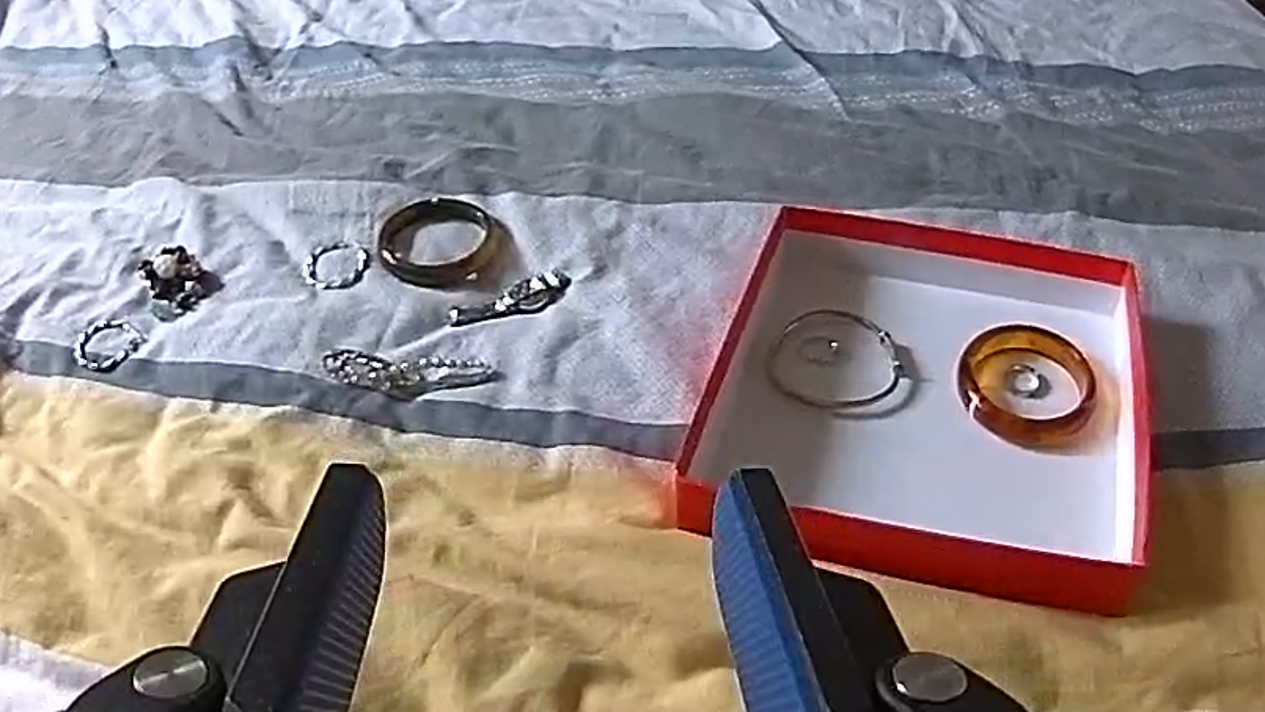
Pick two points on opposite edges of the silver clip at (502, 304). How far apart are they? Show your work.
Actual size ~ 7.3 cm
Opposite edges: (450, 322), (571, 282)
Apparent size = sqrt((571 - 450)**2 + (322 - 282)**2) = 127 px
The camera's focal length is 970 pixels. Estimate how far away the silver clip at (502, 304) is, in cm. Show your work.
Distance = focal length * actual size / apparent size = 970 * 7.3 / 127 = 55.8 cm
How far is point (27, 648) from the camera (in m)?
0.361
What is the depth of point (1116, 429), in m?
0.414
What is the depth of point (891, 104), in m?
0.695
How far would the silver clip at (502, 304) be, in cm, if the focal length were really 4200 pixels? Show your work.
Distance = focal length * actual size / apparent size = 4200 * 7.3 / 127 = 241.4 cm
